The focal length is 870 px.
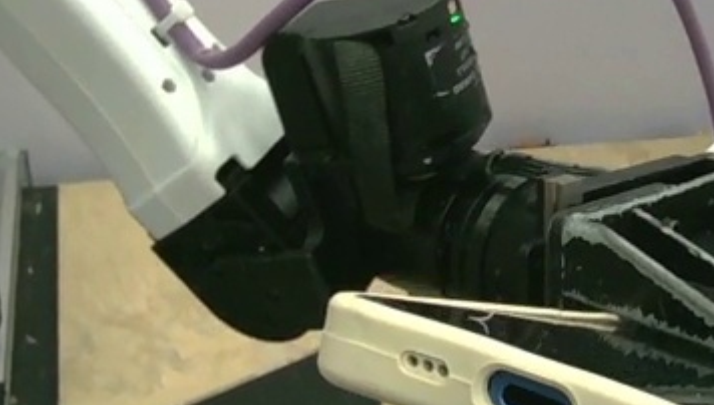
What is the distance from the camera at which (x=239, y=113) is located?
33.7 centimetres

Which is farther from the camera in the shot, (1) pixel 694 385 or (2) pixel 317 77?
(2) pixel 317 77

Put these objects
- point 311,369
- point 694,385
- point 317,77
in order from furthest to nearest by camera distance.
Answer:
point 311,369 > point 317,77 > point 694,385

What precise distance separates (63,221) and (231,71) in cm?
48.0

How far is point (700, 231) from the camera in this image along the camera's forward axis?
238 millimetres

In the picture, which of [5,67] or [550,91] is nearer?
[5,67]

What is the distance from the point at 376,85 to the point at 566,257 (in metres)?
0.093

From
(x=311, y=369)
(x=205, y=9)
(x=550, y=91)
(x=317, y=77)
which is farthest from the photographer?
(x=550, y=91)

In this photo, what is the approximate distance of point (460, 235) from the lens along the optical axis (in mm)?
291

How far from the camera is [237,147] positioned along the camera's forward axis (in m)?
0.330

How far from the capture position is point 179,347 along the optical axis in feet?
2.220

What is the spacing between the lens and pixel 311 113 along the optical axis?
11.97 inches

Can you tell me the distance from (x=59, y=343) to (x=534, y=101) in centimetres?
52.1

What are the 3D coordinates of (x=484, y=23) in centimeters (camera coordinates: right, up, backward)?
(12.7, 17.7, -84.7)

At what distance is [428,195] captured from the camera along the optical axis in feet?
1.004

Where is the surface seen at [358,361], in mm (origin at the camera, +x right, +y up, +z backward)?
(1, -21, -114)

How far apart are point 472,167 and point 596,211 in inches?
3.37

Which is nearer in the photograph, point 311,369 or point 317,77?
point 317,77

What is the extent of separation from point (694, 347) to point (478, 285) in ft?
0.337

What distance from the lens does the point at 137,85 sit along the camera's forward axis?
0.324 metres

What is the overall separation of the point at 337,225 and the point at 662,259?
0.453 ft

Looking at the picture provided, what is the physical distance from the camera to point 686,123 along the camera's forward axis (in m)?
0.992

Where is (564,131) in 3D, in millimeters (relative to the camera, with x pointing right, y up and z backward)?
(235, 80, -957)
